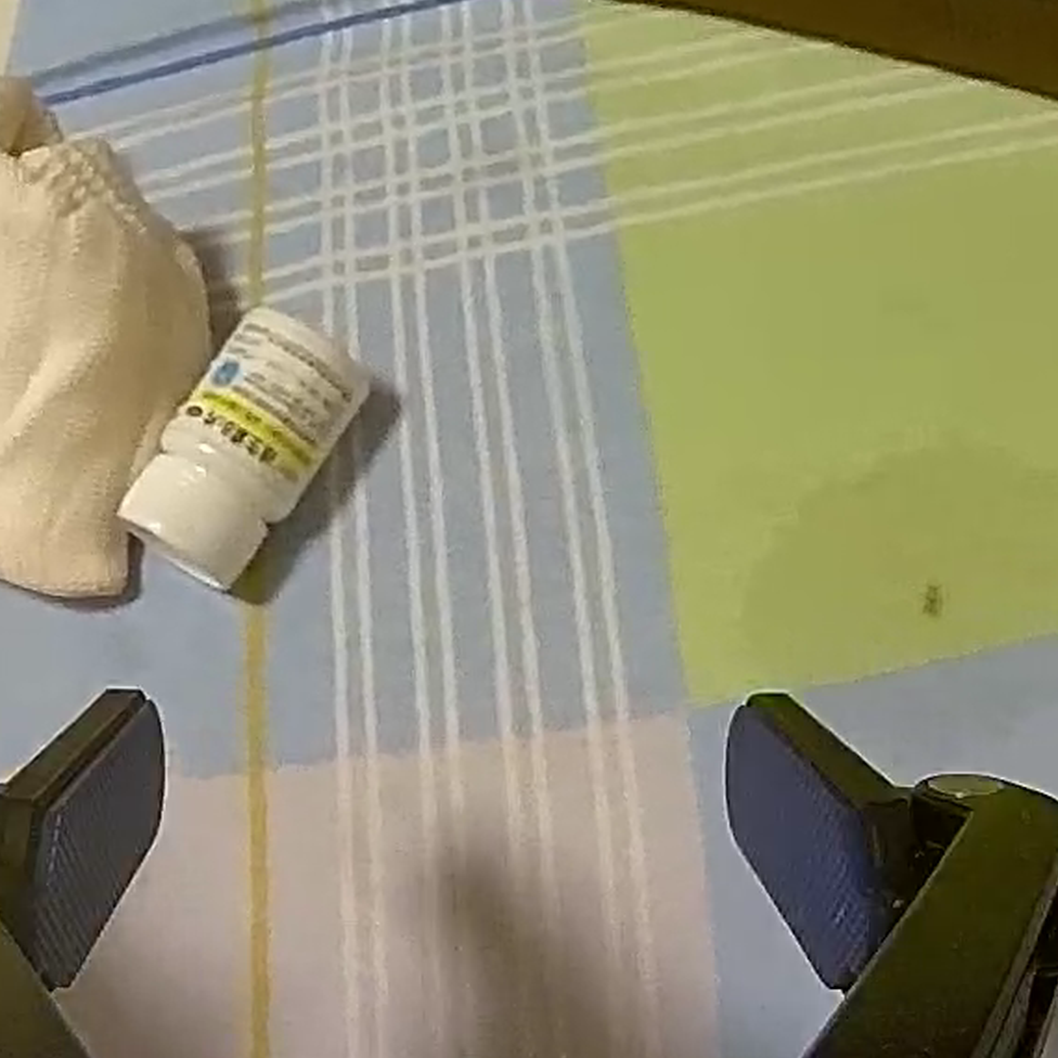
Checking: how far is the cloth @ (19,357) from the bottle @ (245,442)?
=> approx. 4.6 centimeters
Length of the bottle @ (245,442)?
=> approx. 4.9 centimeters
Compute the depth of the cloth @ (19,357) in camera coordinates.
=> approx. 24.7 centimeters
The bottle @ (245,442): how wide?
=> approx. 2.7 centimeters
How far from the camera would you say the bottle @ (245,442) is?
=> approx. 24.1 centimeters
